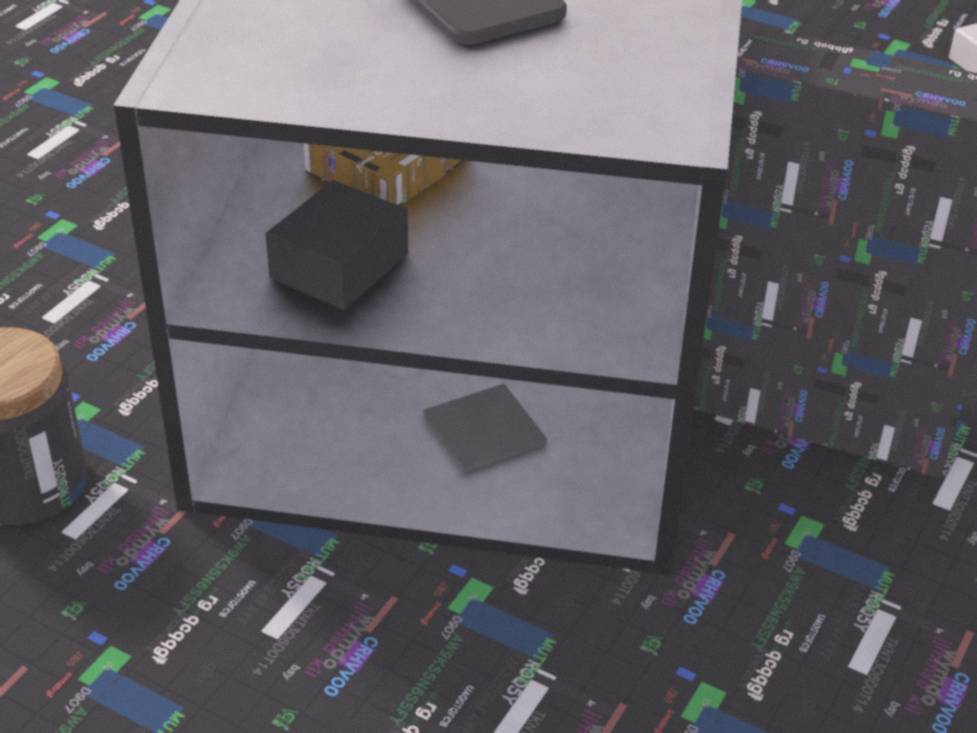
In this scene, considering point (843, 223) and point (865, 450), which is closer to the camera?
point (843, 223)

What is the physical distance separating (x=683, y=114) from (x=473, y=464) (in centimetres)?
31.0

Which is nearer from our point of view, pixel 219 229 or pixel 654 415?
pixel 219 229

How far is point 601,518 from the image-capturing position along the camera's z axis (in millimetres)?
1034

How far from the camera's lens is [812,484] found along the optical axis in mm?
1077

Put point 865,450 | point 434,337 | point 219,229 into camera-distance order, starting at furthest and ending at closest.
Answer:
point 865,450
point 219,229
point 434,337

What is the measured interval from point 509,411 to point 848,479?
232 millimetres

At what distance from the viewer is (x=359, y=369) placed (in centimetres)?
113.9

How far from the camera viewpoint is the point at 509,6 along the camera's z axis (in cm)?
91.9

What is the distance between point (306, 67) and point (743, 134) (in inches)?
10.76

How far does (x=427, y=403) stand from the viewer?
111.4 cm

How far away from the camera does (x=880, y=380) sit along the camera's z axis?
3.451 ft

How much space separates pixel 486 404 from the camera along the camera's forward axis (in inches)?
43.57

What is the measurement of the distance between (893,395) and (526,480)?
24.7 centimetres

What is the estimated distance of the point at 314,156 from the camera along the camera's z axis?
1047 mm

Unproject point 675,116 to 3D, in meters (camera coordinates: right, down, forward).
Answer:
(0.099, -0.132, 0.849)

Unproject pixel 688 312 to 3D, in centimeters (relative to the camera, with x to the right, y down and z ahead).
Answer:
(10.9, -2.9, 87.6)
